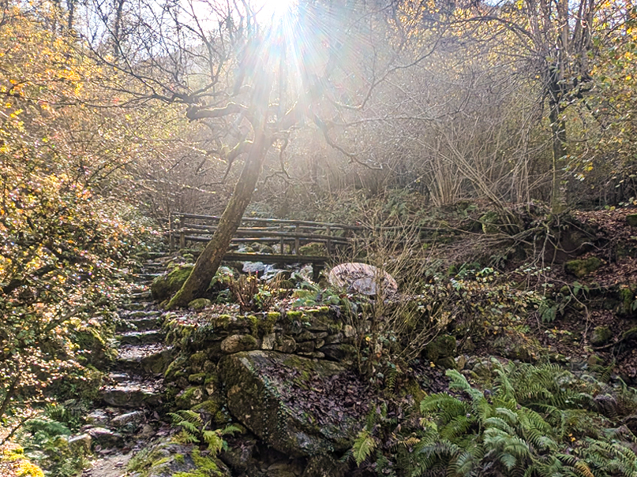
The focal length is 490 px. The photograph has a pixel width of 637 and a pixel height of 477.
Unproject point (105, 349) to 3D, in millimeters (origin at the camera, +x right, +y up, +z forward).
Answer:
(-2681, -1467, 6443)

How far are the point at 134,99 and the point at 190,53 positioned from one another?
1.97 meters

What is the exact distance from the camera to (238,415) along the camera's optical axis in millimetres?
5082

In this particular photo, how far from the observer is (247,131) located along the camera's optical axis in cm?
1219

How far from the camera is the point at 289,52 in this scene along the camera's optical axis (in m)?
9.55

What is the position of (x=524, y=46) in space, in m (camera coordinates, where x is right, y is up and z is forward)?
(4.61, 4.17, 10.88)

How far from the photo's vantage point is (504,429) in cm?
398

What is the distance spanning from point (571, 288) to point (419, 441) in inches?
175

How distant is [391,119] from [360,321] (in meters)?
5.37

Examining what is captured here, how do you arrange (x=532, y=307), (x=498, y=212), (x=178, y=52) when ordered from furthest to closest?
1. (x=178, y=52)
2. (x=498, y=212)
3. (x=532, y=307)

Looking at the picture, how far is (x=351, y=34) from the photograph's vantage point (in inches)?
441

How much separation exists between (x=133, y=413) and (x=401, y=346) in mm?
3117

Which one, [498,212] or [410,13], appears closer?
[498,212]

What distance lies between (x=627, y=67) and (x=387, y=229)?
4.44m

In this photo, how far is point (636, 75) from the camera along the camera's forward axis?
6.25m

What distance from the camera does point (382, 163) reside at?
12.7 meters

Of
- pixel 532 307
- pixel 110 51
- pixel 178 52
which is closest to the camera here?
pixel 532 307

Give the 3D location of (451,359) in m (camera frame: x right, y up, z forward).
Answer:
(1.72, -1.55, 5.97)

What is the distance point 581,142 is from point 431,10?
527cm

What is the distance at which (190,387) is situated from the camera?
5.60m

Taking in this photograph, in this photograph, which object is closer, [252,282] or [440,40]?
[252,282]

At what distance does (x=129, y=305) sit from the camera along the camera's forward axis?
858cm

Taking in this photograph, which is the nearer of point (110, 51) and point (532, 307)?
point (532, 307)
